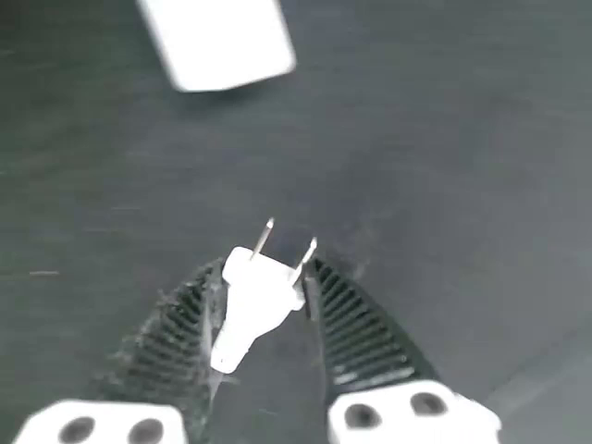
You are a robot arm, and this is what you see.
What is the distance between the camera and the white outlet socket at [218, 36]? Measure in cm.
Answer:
14
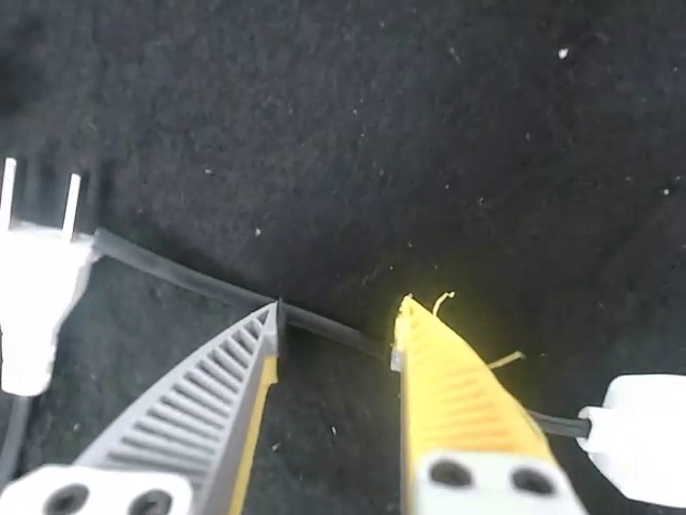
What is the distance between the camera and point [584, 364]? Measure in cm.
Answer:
13
